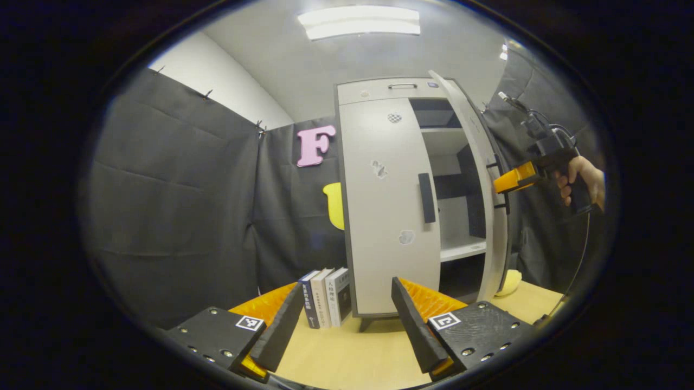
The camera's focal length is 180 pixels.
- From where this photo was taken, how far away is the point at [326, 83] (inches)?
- 83.8 in.
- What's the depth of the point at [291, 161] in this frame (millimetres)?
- 1327 mm.
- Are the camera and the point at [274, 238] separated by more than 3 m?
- No.
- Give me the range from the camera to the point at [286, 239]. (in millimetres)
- 1226 mm.
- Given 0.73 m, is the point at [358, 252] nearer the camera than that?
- Yes.
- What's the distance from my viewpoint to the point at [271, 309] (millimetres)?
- 92 mm.
